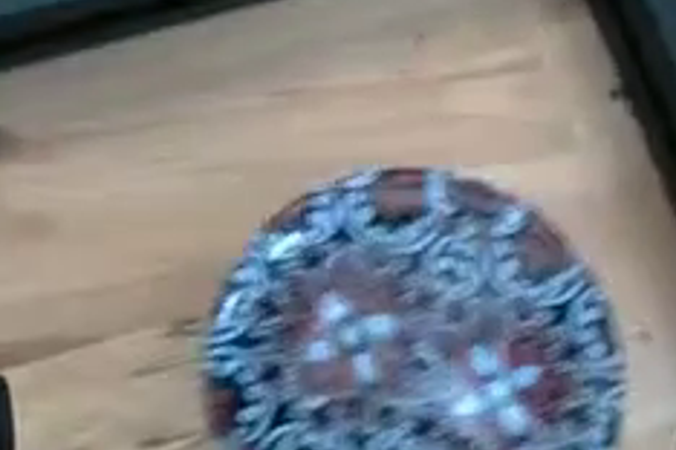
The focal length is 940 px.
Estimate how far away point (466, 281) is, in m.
0.139
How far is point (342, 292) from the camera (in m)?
0.137
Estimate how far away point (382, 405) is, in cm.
13.4
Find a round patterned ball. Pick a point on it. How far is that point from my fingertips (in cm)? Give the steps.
Where the fingertips would meet: pixel (377, 427), depth ≈ 10.9 cm
Round patterned ball: pixel (411, 376), depth ≈ 13.5 cm
Forward = object depth − fingertip depth = 13.5 − 10.9 = 2.6 cm
Right of the fingertips ≈ 0.7 cm
Down from the fingertips ≈ -0.3 cm
Straight-line distance = √(forward² + right² + down²) = √(2.6² + 0.7² + (-0.3)²) = 2.7 cm
